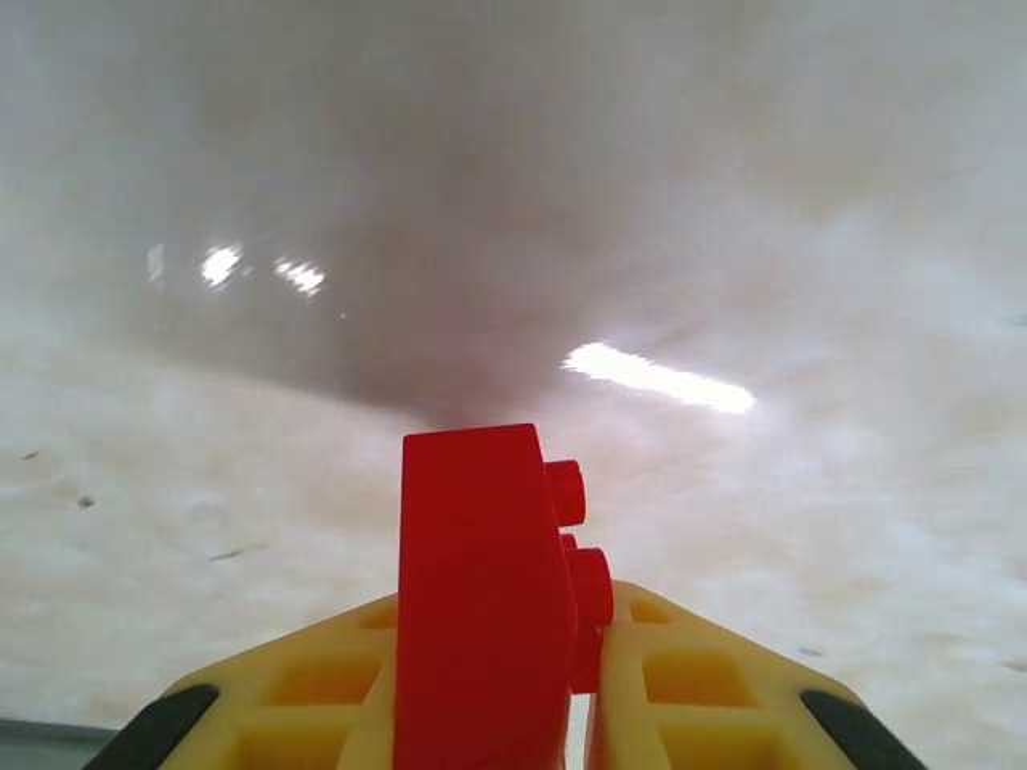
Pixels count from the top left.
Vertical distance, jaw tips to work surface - 3.6 cm
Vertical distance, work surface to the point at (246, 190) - 0.0 cm
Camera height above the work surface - 9.4 cm
